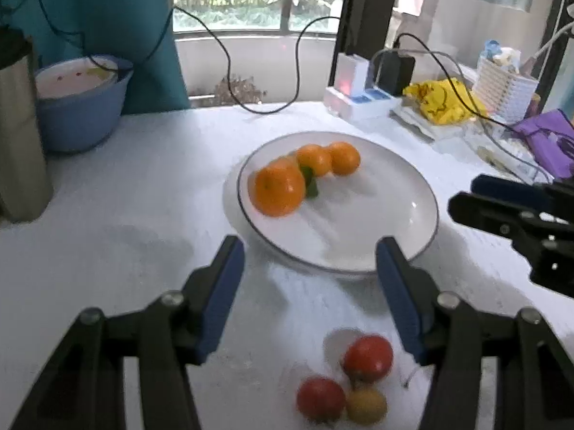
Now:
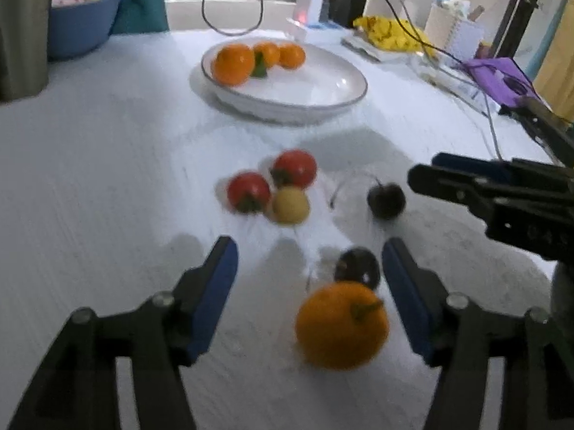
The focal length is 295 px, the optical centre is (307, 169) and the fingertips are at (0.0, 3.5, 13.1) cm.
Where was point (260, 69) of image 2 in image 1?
[310, 188]
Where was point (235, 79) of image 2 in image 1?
[281, 211]
